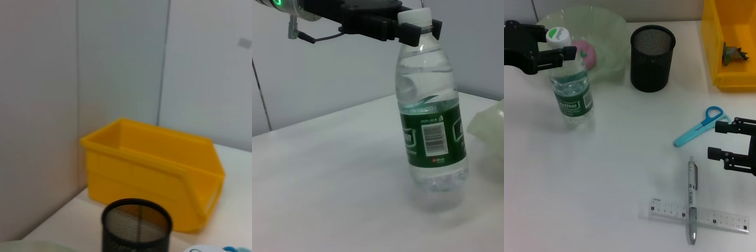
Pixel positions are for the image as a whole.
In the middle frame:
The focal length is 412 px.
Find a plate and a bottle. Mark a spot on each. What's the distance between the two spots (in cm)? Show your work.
Plate: pixel (502, 135), depth ≈ 53.4 cm
Bottle: pixel (430, 130), depth ≈ 39.8 cm
Difference in the image plane ≈ 11.0 cm
Depth difference = 53.4 - 39.8 = 13.6 cm
Total distance = sqrt(difference in the image plane^2 + depth difference^2) = sqrt(11.0^2 + 13.6^2) = 17.5 cm
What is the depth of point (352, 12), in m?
0.401
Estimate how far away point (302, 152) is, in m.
0.700
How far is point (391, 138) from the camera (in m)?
0.683
